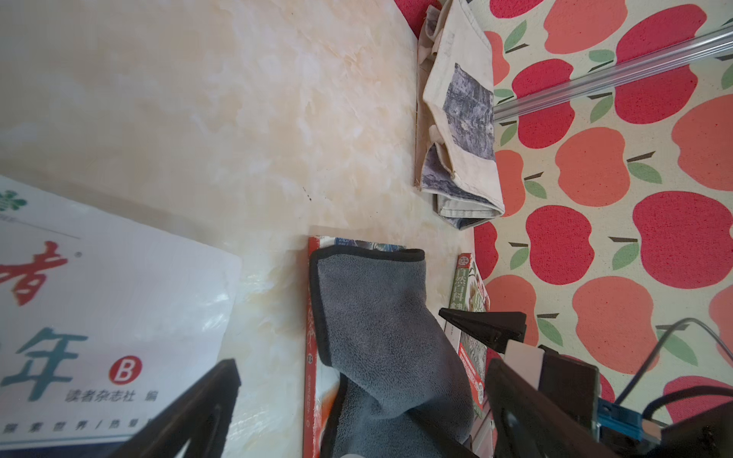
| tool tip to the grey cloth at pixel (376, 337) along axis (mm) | 92 |
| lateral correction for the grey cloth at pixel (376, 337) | right |
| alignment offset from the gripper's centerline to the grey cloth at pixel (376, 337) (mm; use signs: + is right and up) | 12, -91 |
